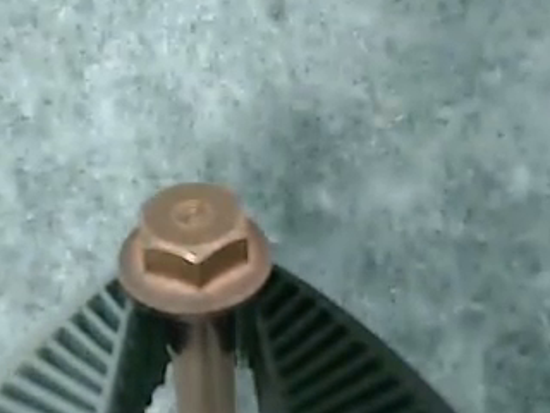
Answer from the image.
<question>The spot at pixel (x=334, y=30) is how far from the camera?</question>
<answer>15.0 centimeters</answer>
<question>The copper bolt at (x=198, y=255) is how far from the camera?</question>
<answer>10.6 centimeters</answer>
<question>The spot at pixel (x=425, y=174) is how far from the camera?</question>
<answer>15.5 centimeters</answer>
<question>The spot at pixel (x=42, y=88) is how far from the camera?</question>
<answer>14.6 centimeters</answer>
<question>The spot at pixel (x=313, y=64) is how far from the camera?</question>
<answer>15.0 centimeters</answer>
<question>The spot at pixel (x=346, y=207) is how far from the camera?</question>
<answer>15.3 centimeters</answer>
